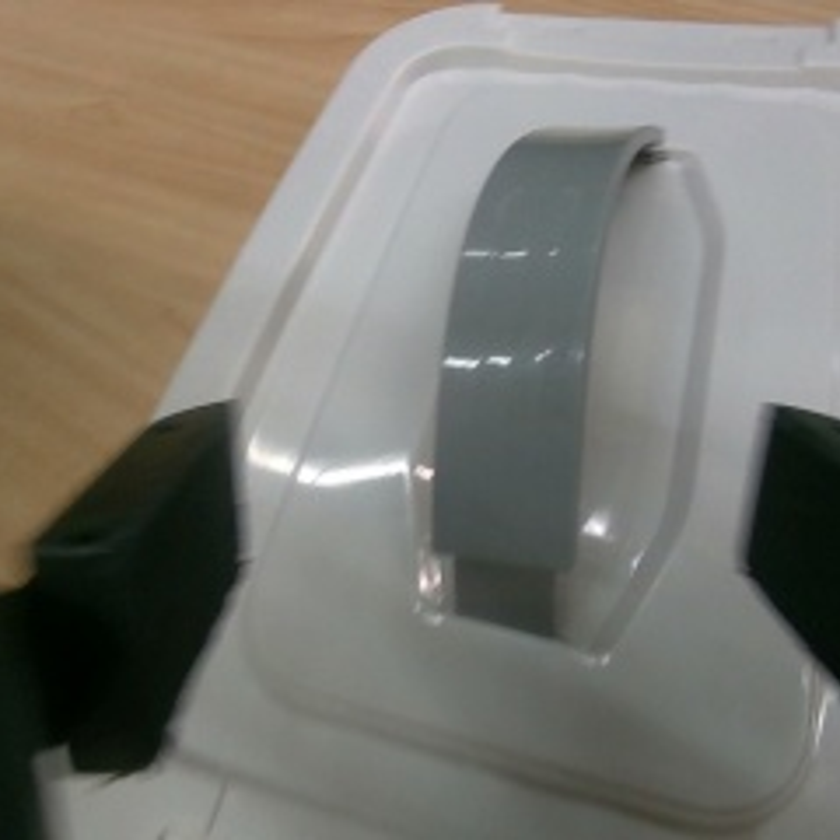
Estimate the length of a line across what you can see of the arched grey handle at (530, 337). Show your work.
Real size ≈ 9.4 cm
Opposite edges: (472, 615), (575, 129)
Apparent size = sqrt((575 - 472)^2 + (615 - 129)^2) = 497 px
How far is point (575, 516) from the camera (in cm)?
12.0
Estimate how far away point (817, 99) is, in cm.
19.2
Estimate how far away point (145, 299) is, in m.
0.198
